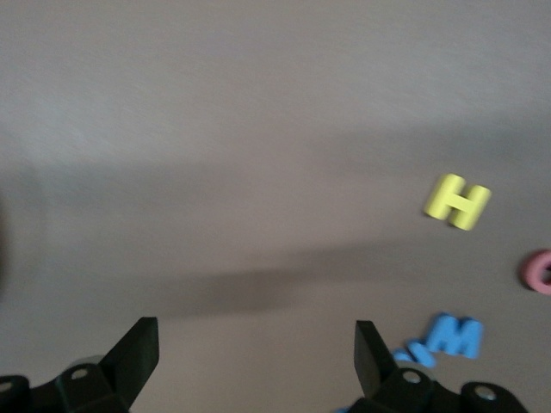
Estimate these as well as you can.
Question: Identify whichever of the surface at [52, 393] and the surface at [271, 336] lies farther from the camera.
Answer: The surface at [271, 336].

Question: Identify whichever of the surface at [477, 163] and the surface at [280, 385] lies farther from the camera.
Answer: The surface at [280, 385].

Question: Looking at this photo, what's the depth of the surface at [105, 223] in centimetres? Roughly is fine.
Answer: About 23 cm.

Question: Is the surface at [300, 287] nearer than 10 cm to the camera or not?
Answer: No.

